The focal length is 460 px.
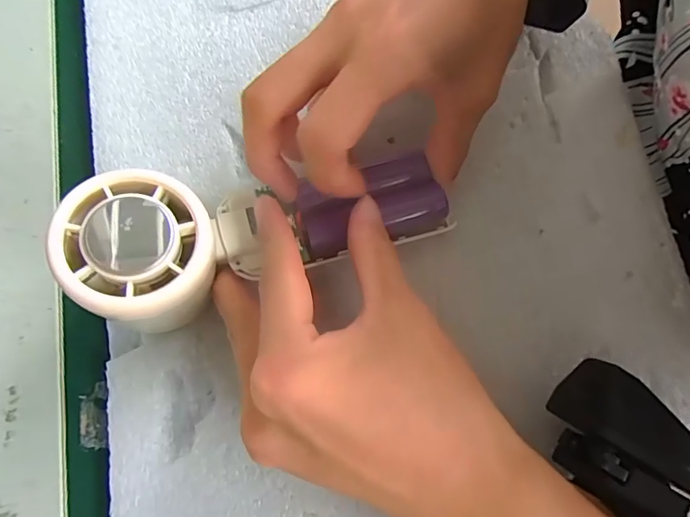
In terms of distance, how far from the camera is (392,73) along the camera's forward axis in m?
0.16

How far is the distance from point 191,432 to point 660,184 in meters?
0.30

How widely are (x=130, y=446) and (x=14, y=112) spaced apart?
0.619ft

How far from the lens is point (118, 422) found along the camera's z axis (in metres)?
0.20

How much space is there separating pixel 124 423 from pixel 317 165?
0.472 feet

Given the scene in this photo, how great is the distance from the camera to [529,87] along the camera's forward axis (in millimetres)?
243

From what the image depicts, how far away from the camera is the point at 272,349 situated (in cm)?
14.6

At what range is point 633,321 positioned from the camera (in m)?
0.22

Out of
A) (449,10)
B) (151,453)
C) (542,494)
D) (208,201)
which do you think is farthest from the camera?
(208,201)

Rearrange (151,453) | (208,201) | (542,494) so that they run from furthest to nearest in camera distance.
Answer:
(208,201)
(151,453)
(542,494)

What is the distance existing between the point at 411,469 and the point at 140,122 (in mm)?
208

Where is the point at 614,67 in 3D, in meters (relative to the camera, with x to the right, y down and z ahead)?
(0.146, -0.103, 0.246)

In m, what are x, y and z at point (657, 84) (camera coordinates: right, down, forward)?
(0.153, -0.085, 0.224)

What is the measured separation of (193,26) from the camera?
0.819 feet

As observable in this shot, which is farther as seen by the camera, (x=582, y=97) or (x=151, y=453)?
(x=582, y=97)

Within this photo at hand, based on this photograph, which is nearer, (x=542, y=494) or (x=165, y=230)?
(x=542, y=494)

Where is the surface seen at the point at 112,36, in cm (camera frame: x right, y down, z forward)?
(-12.6, -12.0, 24.7)

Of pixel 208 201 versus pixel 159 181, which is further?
pixel 208 201

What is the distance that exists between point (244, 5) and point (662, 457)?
28.7 cm

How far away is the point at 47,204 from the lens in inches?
9.40

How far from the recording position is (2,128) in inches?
9.63

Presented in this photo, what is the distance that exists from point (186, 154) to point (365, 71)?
11.9 centimetres

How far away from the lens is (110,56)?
244mm
